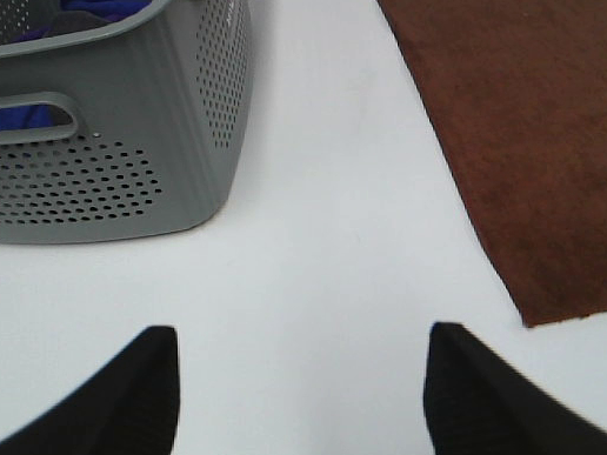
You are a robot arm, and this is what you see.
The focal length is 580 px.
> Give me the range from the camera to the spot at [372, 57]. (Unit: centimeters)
59.1 centimeters
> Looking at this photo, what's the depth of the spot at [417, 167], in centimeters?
49.0 centimeters
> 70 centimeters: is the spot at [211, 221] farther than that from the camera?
no
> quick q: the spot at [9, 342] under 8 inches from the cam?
no
